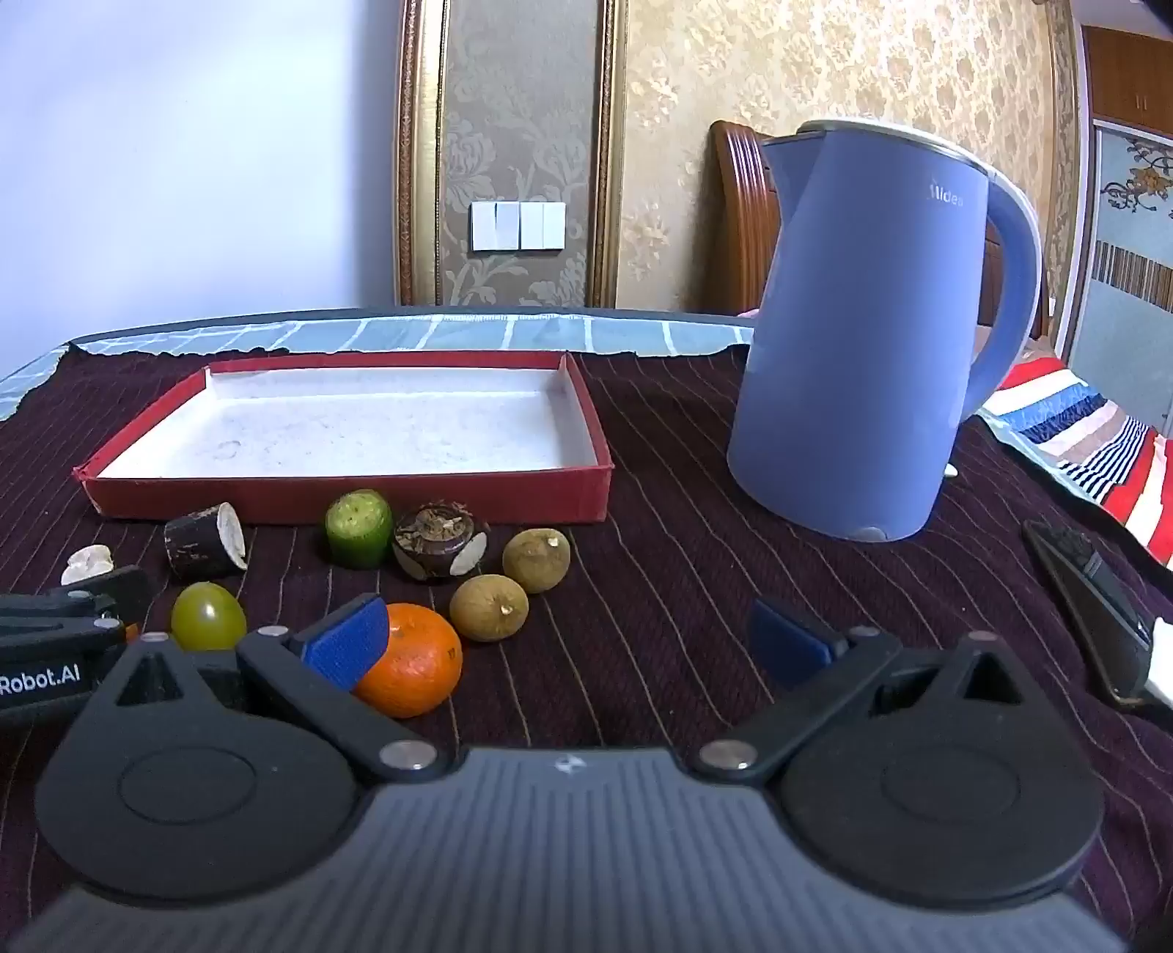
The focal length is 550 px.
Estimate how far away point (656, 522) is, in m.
0.29
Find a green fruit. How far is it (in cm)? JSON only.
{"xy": [205, 613], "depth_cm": 17.5}
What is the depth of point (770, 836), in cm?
4.2
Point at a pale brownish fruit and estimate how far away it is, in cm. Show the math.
Position in the image: (490, 607)
Endpoints: (449, 608), (528, 608)
Apparent size = 528 - 449 = 79 px
Physical size ≈ 3.1 cm
Depth = focal length * physical size / apparent size = 550 * 3.1 / 79 = 21.6 cm
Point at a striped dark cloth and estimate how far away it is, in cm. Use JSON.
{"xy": [633, 653], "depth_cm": 20.9}
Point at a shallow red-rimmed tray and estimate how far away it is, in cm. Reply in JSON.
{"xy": [498, 432], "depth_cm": 37.4}
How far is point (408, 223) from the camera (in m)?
0.84
